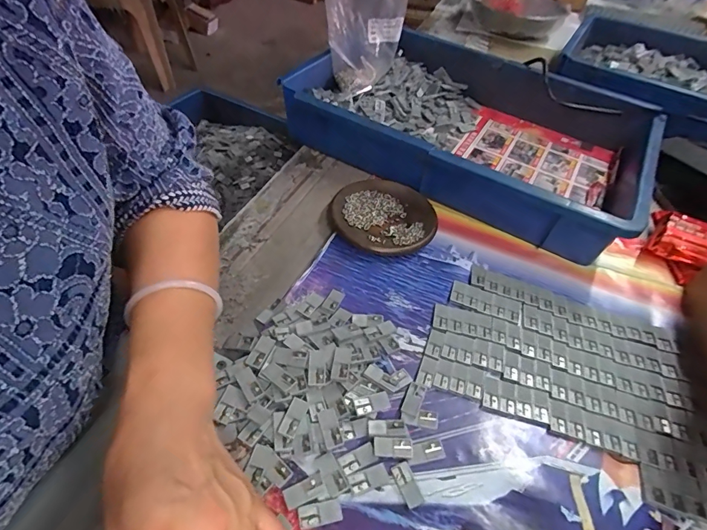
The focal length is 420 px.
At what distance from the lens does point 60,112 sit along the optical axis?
209mm

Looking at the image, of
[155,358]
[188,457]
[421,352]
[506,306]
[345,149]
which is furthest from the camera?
[345,149]

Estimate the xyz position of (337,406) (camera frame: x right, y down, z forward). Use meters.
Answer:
(-0.012, 0.107, 0.319)

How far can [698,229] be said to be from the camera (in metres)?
0.463

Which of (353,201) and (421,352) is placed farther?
(353,201)

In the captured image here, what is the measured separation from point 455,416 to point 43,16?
35.1cm

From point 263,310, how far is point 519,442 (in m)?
0.236

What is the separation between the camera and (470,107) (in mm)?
663

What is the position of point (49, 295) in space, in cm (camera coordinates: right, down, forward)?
(-15.0, 1.5, 20.9)

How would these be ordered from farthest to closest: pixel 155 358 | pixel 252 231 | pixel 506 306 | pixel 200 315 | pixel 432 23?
pixel 432 23 > pixel 252 231 > pixel 506 306 > pixel 200 315 > pixel 155 358

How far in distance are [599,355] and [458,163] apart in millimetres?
223

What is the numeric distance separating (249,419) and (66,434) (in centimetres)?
11.1

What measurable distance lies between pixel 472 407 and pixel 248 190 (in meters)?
0.490

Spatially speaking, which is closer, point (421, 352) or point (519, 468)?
point (519, 468)

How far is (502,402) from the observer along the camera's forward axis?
342mm

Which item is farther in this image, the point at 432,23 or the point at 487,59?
the point at 432,23

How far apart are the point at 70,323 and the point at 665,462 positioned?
0.414 metres

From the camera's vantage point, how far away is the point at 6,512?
21.6cm

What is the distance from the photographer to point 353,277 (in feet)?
1.370

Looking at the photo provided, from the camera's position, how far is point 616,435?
0.329 m

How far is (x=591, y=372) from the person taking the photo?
36.4cm

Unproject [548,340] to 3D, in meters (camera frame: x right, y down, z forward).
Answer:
(0.178, 0.069, 0.383)

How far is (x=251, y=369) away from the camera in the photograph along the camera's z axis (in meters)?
0.330
